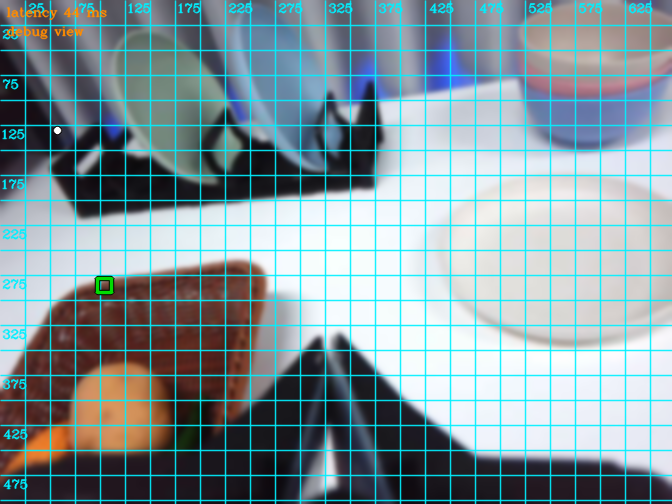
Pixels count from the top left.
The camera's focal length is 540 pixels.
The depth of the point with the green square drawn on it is 47.4cm.
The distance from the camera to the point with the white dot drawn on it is 89.6cm.
